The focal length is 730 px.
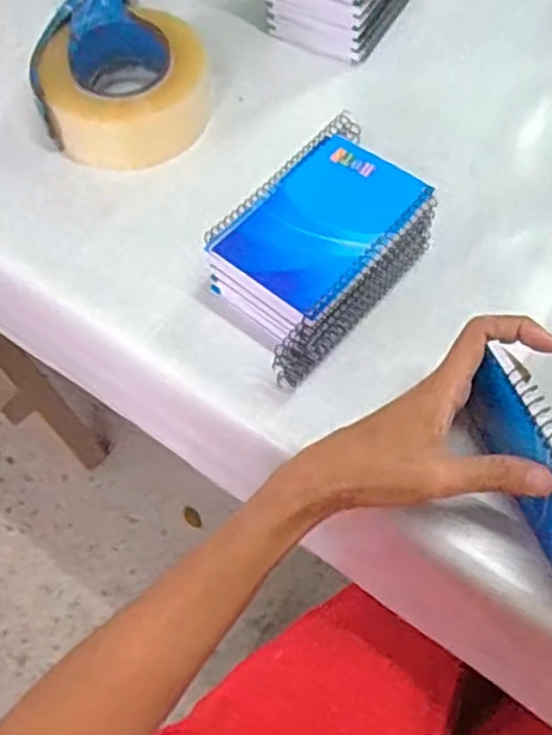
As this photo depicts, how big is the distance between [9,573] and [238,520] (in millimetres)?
899

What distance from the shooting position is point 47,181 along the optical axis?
0.536 metres

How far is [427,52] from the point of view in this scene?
23.79 inches

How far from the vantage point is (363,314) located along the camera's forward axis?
1.570 feet

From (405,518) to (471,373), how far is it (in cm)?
9.8

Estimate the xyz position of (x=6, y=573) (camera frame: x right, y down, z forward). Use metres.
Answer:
(-0.423, 0.324, 1.148)

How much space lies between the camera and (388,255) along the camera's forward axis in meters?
0.456

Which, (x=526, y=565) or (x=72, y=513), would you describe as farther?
(x=72, y=513)

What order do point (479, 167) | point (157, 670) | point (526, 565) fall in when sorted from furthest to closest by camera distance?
point (479, 167), point (526, 565), point (157, 670)

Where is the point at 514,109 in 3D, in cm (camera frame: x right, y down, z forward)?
(18.6, -20.1, 57.2)

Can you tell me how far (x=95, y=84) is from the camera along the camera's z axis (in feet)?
1.846

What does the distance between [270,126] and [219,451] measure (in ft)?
0.853

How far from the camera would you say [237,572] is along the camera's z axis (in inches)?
14.98

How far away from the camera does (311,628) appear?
1.988ft

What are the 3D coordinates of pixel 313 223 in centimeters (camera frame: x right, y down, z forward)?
(2.4, -9.1, 46.0)

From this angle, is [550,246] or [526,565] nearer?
[526,565]

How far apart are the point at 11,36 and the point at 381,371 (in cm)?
42.4

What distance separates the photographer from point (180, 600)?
37.0cm

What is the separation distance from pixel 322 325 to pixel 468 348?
9.0 centimetres

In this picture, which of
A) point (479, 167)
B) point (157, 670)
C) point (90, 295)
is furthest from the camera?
point (479, 167)

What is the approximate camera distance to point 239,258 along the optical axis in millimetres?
451

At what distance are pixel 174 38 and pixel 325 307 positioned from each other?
251 mm

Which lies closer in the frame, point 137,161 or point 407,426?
point 407,426
